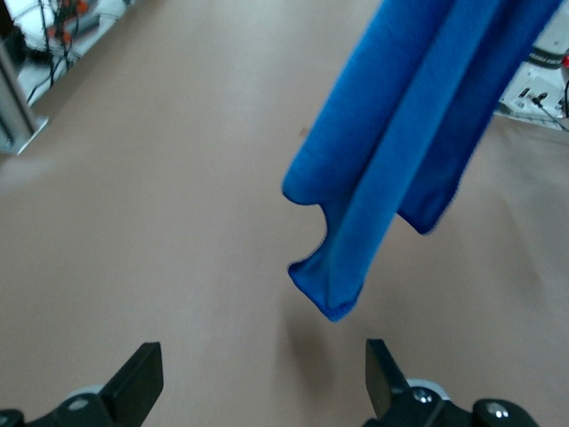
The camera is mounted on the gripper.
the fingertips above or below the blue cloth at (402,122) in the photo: Below.
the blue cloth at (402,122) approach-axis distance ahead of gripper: 5.7 centimeters.
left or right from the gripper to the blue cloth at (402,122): Right.
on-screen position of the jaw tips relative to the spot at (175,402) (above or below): Above.
